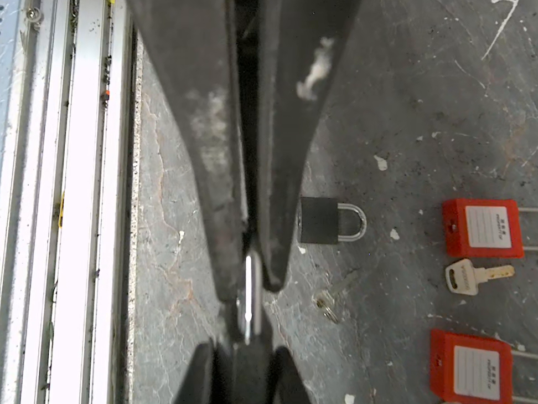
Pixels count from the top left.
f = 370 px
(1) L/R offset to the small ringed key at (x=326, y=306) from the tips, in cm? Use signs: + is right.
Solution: 6.4
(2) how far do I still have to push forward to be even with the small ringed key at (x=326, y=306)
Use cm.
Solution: 13.0
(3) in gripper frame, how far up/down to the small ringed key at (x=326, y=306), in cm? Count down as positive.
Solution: 12.8
